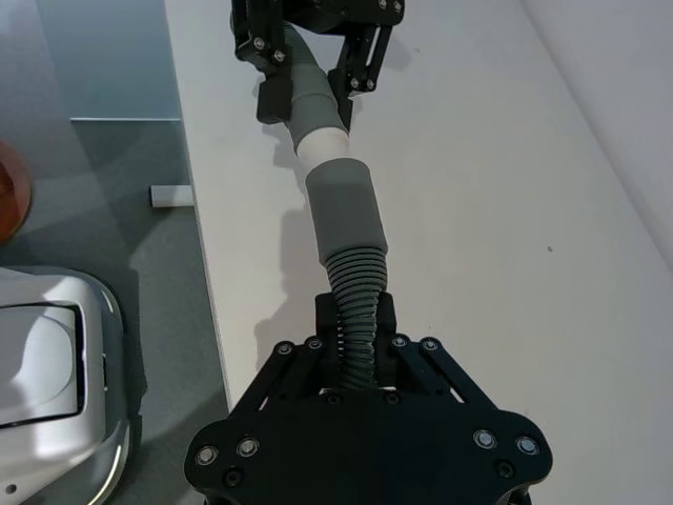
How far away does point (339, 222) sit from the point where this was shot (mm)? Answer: around 174 mm
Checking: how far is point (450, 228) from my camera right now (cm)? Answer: around 38.1 cm
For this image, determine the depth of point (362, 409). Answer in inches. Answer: around 4.7 in
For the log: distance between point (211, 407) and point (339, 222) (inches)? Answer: around 44.4 in
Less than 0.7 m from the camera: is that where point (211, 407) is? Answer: no
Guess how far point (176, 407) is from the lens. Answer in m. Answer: around 1.131 m
